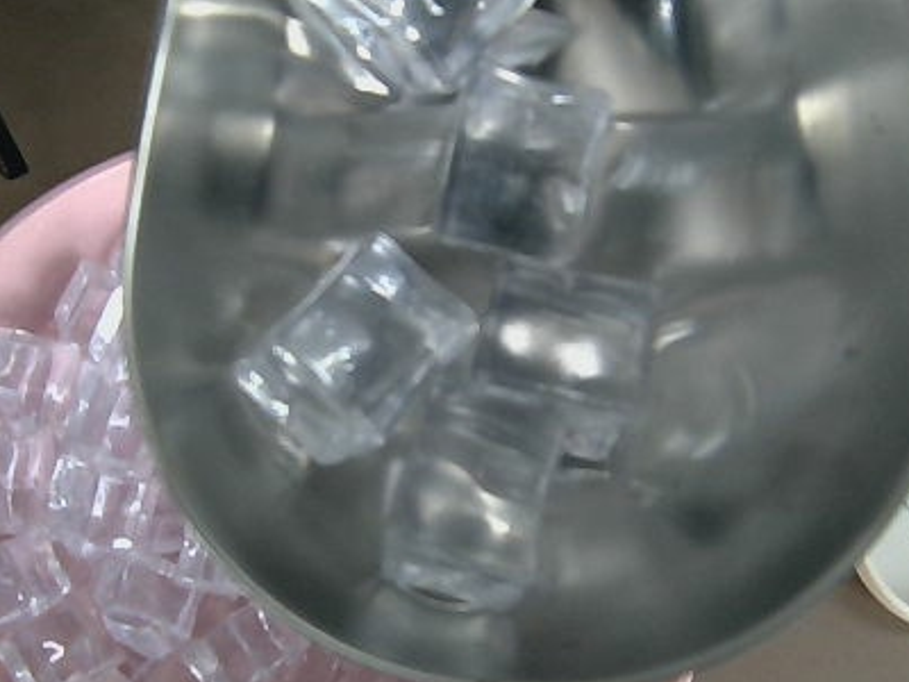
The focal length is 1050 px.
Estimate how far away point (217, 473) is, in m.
0.126
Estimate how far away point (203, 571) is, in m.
0.297
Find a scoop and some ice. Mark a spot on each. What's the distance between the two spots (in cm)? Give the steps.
Scoop: pixel (805, 342), depth ≈ 12.9 cm
Ice: pixel (335, 371), depth ≈ 13.1 cm
Difference across the image ≈ 5.8 cm
Depth difference = 13.1 − 12.9 = 0.2 cm
Total distance = √(difference across the image² + depth difference²) = √(5.8² + 0.2²) = 5.8 cm
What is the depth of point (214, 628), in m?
0.299
